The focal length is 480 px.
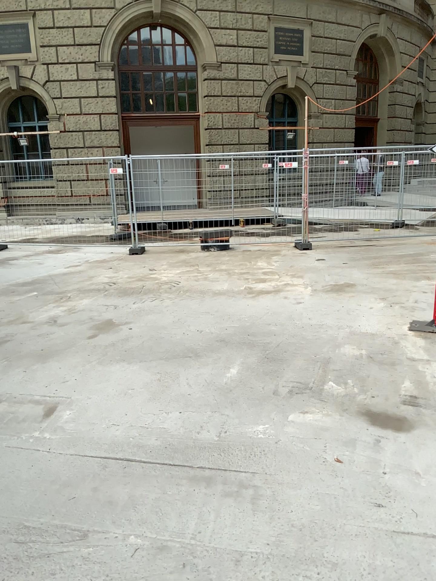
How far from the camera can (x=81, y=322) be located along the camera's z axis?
4906 mm

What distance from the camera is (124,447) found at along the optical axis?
8.57 ft

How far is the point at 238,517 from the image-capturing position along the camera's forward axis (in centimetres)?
206

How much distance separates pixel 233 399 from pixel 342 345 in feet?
4.68

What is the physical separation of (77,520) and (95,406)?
1.08 m

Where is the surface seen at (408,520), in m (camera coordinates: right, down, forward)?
(0.80, 0.97, 2.03)

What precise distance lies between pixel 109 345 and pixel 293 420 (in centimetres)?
201

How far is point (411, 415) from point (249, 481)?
1212 mm

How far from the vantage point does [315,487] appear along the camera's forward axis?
2238 mm

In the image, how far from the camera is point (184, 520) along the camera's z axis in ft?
6.74

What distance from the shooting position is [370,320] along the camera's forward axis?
4879 millimetres

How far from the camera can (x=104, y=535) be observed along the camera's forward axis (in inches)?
77.6

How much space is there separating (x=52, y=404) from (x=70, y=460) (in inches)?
28.9

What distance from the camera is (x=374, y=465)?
2416mm

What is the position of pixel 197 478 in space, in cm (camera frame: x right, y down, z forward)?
(-10, 92, 233)

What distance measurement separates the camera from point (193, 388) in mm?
3361

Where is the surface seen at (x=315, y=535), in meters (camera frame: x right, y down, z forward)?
(0.39, 1.00, 1.95)
